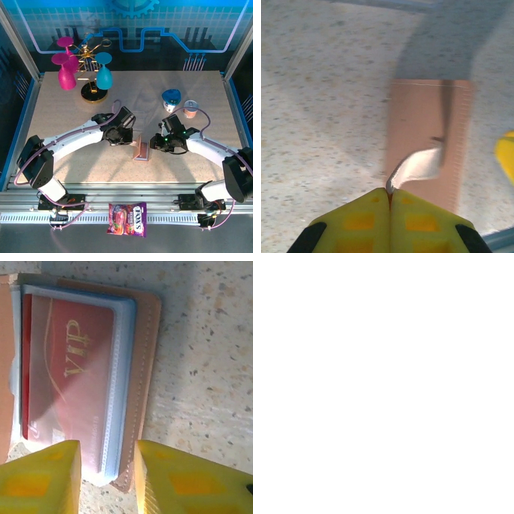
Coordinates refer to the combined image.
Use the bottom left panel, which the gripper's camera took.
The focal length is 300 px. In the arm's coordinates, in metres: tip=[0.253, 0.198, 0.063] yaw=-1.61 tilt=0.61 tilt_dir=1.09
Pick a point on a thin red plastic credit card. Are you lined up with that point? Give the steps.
Thin red plastic credit card: pixel (69, 365)
Spot straight below the gripper: (168, 398)
Gap right in the picture ≈ -0.044 m
Gap up in the picture ≈ 0.014 m
Picture right, in the arm's axes = (cos(yaw), sin(yaw)) = (cos(-1.61), sin(-1.61)) = (-0.039, -0.999)
Picture up, in the arm's axes = (-sin(yaw), cos(yaw)) = (0.999, -0.039)
Move = gap right × picture right + gap up × picture up = -0.044 × (-0.039, -0.999) + 0.014 × (0.999, -0.039) = (0.016, 0.043) m
Goal = tip + move = (0.253, 0.198) + (0.016, 0.043) = (0.269, 0.241) m
Length of the move = √(0.016² + 0.043²) = 0.046 m
Lined up (within 0.02 m)? 0.046 ≥ 0.02, so no
